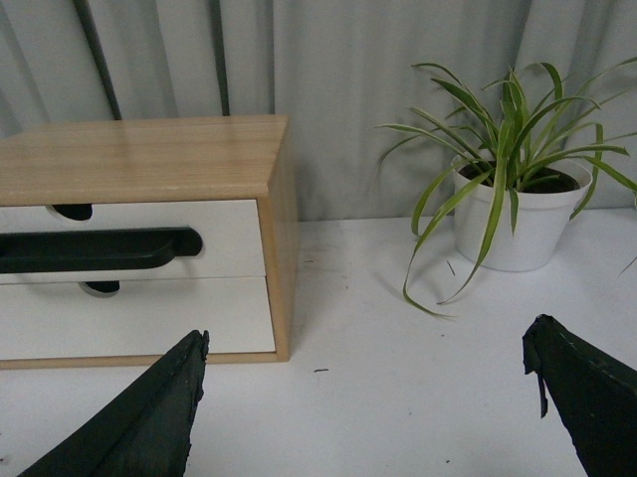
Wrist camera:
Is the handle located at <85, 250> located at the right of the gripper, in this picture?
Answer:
No.
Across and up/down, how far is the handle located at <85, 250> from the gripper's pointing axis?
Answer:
Left 206 mm, down 102 mm.
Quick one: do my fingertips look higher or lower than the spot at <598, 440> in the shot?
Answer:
Higher.
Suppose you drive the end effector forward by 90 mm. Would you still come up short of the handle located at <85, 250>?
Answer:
Yes.
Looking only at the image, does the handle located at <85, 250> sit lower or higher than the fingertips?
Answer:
Higher.
